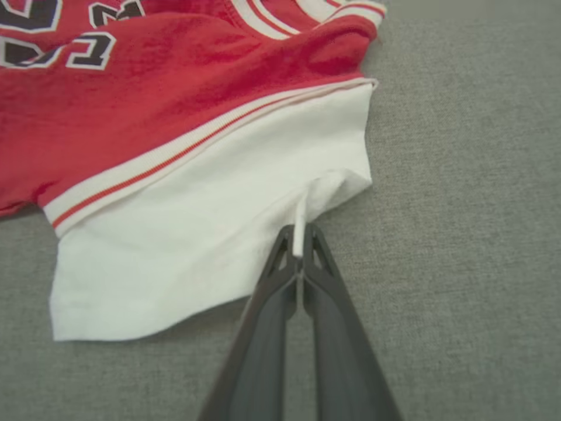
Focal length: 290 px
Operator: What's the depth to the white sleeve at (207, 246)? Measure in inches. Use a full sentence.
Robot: Along the camera's viewing axis, the white sleeve at (207, 246) is 4.9 inches out.
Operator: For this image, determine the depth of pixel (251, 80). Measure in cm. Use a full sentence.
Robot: The camera is separated from pixel (251, 80) by 15.2 centimetres.
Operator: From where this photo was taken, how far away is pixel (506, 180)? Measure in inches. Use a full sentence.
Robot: In camera coordinates, pixel (506, 180) has a depth of 4.9 inches.
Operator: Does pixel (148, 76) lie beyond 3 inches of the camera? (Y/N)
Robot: Y.
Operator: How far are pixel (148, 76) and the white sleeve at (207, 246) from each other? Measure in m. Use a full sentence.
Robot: distance from pixel (148, 76) to the white sleeve at (207, 246) is roughly 0.115 metres
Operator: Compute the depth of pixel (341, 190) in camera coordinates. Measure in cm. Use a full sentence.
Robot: From where the picture was taken, pixel (341, 190) is about 12.4 centimetres away.
